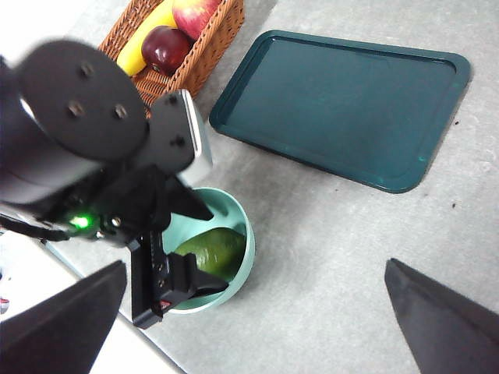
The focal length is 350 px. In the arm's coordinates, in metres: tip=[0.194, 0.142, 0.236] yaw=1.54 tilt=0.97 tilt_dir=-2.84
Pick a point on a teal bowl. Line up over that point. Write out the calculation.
Teal bowl: pixel (229, 214)
Spot straight below the gripper: (363, 340)
Offset right in the image: about -0.112 m
Offset up in the image: about 0.119 m
Image right, in the arm's axes = (cos(yaw), sin(yaw)) = (cos(1.54), sin(1.54)) = (0.031, 1.000)
Image up, in the arm's axes = (-sin(yaw), cos(yaw)) = (-1.000, 0.031)
Move = offset right * image right + offset up * image up = -0.112 * (0.031, 1.000) + 0.119 * (-1.000, 0.031) = (-0.122, -0.108) m
Goal = tip + move = (0.194, 0.142) + (-0.122, -0.108) = (0.072, 0.034) m
Distance to move = sqrt((-0.122)^2 + (-0.108)^2) = 0.163 m
Lined up before moving (within 0.02 m)? 0.163 >= 0.02, so no
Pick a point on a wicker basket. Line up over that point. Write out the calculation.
Wicker basket: pixel (222, 27)
Spot straight below the gripper: (363, 340)
Offset right in the image: about -0.121 m
Offset up in the image: about 0.385 m
Image right, in the arm's axes = (cos(yaw), sin(yaw)) = (cos(1.54), sin(1.54)) = (0.031, 1.000)
Image up, in the arm's axes = (-sin(yaw), cos(yaw)) = (-1.000, 0.031)
Move = offset right * image right + offset up * image up = -0.121 * (0.031, 1.000) + 0.385 * (-1.000, 0.031) = (-0.389, -0.109) m
Goal = tip + move = (0.194, 0.142) + (-0.389, -0.109) = (-0.195, 0.033) m
Distance to move = sqrt((-0.389)^2 + (-0.109)^2) = 0.404 m
Lined up before moving (within 0.02 m)? 0.404 >= 0.02, so no
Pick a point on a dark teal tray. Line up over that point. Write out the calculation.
Dark teal tray: pixel (359, 111)
Spot straight below the gripper: (363, 340)
Offset right in the image: about 0.030 m
Offset up in the image: about 0.224 m
Image right, in the arm's axes = (cos(yaw), sin(yaw)) = (cos(1.54), sin(1.54)) = (0.031, 1.000)
Image up, in the arm's axes = (-sin(yaw), cos(yaw)) = (-1.000, 0.031)
Move = offset right * image right + offset up * image up = 0.030 * (0.031, 1.000) + 0.224 * (-1.000, 0.031) = (-0.223, 0.037) m
Goal = tip + move = (0.194, 0.142) + (-0.223, 0.037) = (-0.029, 0.179) m
Distance to move = sqrt((-0.223)^2 + 0.037^2) = 0.226 m
Lined up before moving (within 0.02 m)? 0.226 >= 0.02, so no
